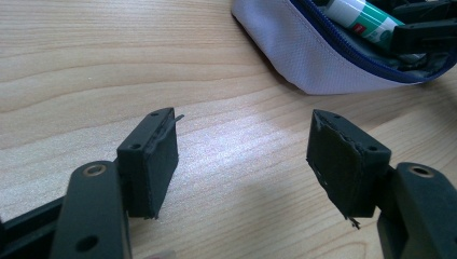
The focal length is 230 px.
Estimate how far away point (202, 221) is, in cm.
9.8
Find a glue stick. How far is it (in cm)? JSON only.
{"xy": [357, 15], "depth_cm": 20.6}
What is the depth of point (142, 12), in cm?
14.3
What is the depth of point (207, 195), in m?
0.104
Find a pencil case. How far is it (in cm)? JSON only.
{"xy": [322, 57], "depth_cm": 13.1}
